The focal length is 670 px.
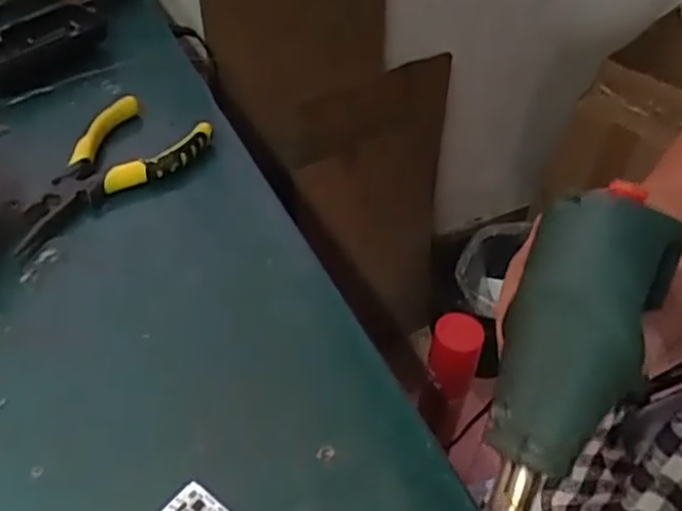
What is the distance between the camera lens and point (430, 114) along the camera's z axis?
3.183 feet

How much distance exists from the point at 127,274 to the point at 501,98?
797 mm

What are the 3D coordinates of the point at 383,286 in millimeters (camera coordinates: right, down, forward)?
(70, 52, 1170)

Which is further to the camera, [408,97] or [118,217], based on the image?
[408,97]

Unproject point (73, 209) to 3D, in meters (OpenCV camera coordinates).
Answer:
(-0.165, -0.029, 0.402)

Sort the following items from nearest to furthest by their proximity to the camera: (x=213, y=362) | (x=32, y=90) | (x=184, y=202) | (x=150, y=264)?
(x=213, y=362)
(x=150, y=264)
(x=184, y=202)
(x=32, y=90)

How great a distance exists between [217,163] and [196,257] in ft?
0.281

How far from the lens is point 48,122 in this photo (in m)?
0.470

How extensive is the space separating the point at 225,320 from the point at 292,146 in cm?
54.2

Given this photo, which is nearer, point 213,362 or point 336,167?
point 213,362

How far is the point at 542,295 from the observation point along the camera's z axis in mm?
212

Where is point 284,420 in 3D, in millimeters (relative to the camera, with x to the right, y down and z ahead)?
(-27, 77, 318)

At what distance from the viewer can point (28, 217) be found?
39.7 cm

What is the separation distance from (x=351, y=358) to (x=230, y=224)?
0.121 metres

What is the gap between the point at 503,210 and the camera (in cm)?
122.5

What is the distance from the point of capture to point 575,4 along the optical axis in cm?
95.7

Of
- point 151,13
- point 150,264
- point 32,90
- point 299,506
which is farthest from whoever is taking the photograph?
point 151,13

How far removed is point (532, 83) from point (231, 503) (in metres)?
0.910

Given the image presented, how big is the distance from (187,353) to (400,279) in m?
0.862

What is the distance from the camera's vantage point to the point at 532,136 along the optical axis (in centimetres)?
114.2

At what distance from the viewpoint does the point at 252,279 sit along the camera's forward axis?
1.236 feet

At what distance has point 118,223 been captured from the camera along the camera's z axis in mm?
405
